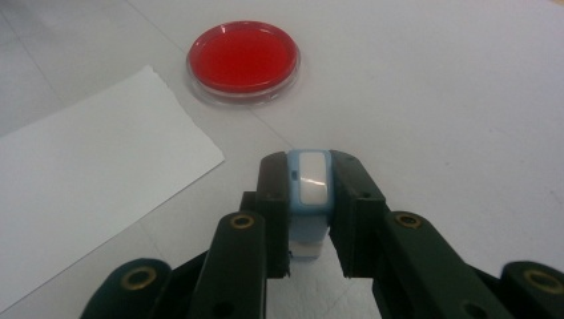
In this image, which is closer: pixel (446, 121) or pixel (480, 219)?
For pixel (446, 121) versus pixel (480, 219), closer to the camera is pixel (480, 219).
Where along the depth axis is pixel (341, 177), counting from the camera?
From the lens, pixel (341, 177) is about 8.4 centimetres away.
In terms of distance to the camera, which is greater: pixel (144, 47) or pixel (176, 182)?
In this photo, of pixel (144, 47) and pixel (176, 182), the more distant one is pixel (144, 47).
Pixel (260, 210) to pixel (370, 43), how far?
In the real scene, pixel (260, 210) and pixel (370, 43) are separated by 20.7 centimetres, point to point.
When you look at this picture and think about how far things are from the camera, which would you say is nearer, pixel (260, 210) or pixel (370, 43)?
Of the two, pixel (260, 210) and pixel (370, 43), the one nearest the camera is pixel (260, 210).
